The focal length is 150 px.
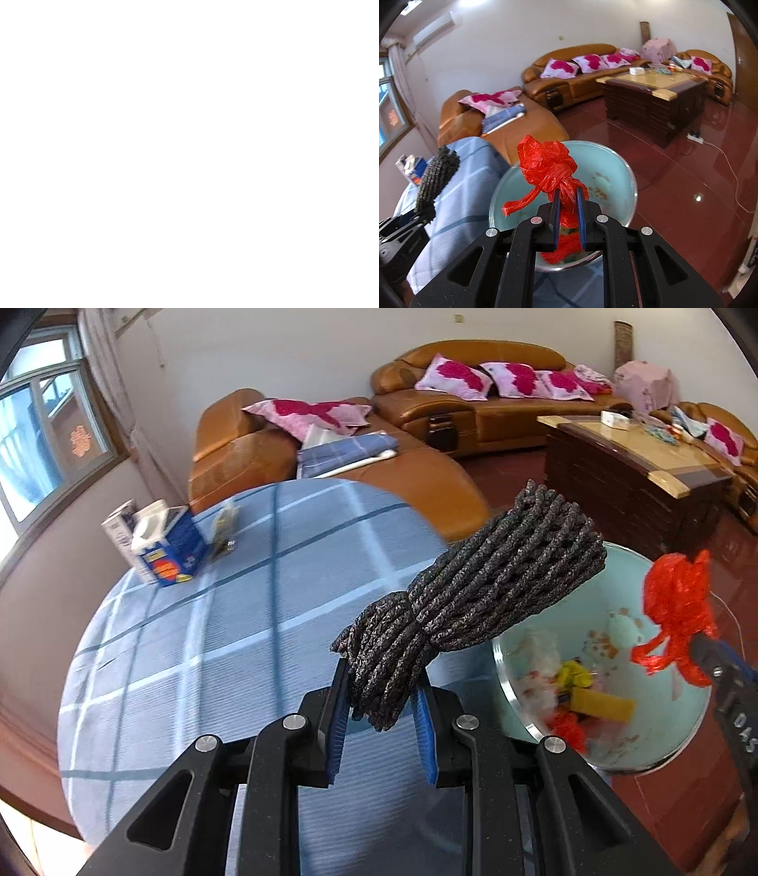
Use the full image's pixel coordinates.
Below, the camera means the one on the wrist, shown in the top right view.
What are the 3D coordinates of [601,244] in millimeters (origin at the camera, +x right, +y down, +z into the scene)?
(18, 46, 64)

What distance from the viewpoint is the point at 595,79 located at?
1.82 meters

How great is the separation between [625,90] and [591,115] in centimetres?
65.4

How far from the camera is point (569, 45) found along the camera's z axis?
7.449 ft

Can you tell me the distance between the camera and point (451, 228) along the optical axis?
0.16m

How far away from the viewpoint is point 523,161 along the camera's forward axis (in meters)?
0.13

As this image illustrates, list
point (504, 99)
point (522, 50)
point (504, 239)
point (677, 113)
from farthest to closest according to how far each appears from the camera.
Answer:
point (522, 50), point (504, 99), point (677, 113), point (504, 239)

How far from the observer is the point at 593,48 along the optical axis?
2.17 m

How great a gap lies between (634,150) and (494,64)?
2469 mm

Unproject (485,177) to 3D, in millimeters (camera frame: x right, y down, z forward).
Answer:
(-153, 40, 244)

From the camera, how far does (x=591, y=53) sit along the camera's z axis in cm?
214.6

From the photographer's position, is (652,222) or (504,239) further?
(652,222)

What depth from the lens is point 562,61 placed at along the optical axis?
196.5 cm

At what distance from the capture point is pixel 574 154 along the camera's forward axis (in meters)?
0.29

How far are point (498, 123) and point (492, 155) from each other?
83.9 centimetres

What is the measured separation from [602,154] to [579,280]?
29.0 cm

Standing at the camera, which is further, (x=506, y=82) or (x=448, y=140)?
(x=506, y=82)
